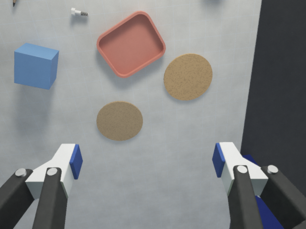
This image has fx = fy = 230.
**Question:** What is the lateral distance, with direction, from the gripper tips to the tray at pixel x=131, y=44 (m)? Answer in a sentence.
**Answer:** It's 0.025 m to the left.

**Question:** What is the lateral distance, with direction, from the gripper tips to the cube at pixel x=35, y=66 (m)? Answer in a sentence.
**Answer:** It's 0.160 m to the left.

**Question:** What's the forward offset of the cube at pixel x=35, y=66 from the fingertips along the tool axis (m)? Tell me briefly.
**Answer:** 0.217 m ahead.

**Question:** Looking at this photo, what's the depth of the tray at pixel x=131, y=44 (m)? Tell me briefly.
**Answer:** Depth: 0.382 m.

